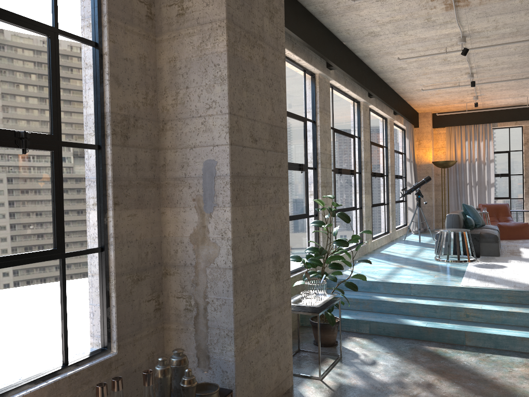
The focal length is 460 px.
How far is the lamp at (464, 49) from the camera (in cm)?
632.9
